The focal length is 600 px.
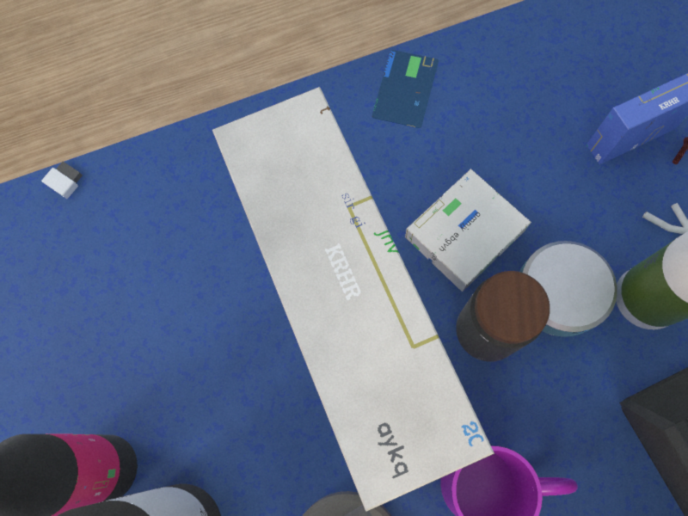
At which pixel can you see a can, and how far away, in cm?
(573,286), 54.2 cm

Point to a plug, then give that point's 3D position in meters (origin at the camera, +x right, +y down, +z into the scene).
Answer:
(63, 179), at (-0.291, -0.082, 0.624)

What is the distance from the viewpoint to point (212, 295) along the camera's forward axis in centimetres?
59.2

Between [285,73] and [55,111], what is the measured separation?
55.3 centimetres

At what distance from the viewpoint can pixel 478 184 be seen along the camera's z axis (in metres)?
0.583

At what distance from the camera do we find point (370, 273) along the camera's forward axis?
10.78 inches

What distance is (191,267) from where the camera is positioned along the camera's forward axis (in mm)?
602

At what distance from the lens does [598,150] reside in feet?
1.971

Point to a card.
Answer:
(405, 89)

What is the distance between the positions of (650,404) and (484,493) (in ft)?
0.546

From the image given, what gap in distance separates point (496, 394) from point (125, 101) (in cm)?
120.4

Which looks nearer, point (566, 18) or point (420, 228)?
point (420, 228)

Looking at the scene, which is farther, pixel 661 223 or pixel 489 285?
pixel 661 223

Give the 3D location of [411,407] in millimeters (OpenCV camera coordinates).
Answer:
(29, 63, 256)

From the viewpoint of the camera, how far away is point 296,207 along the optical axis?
28.5 centimetres

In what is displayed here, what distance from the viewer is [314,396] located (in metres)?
0.560

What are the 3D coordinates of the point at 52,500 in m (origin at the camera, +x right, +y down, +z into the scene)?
(-0.200, 0.166, 0.412)

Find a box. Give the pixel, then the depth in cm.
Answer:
[641, 119], 54.3 cm

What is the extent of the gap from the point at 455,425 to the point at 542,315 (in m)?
0.230

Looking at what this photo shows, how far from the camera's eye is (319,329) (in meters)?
0.268

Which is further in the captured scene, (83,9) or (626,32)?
(83,9)
